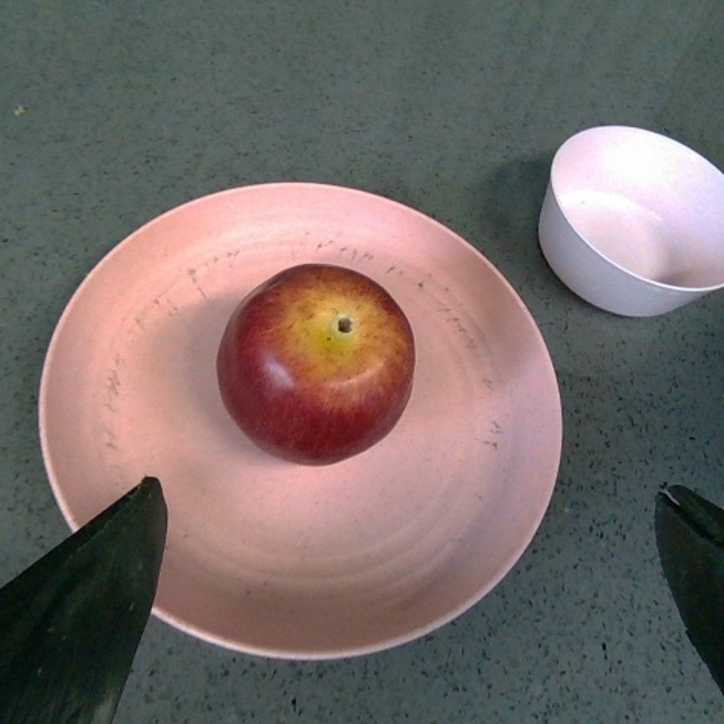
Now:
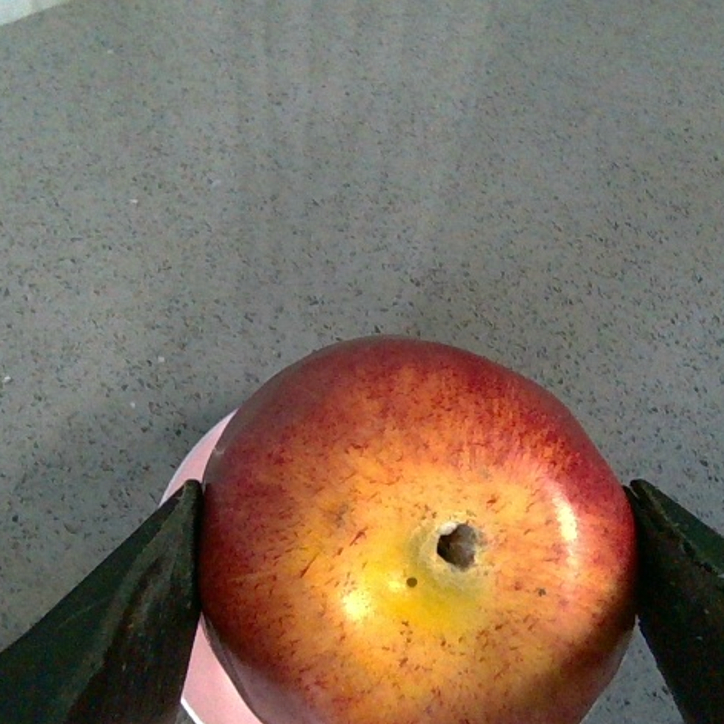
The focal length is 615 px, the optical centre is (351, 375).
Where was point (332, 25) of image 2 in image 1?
out of view
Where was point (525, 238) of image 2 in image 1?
out of view
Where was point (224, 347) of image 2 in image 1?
[551, 130]
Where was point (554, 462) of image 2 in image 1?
moved
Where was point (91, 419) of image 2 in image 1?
[476, 143]
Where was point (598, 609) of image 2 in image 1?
moved
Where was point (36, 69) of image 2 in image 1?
out of view
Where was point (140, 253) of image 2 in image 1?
[499, 72]
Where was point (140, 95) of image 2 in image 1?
out of view
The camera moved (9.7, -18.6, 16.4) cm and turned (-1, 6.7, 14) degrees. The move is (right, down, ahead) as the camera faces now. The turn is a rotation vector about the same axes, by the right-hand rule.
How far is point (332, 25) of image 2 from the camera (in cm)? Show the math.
In image 1: out of view, so can't triangulate
Estimated depth ≈ 40.1 cm
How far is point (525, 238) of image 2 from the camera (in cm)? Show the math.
In image 1: out of view, so can't triangulate
Estimated depth ≈ 31.7 cm
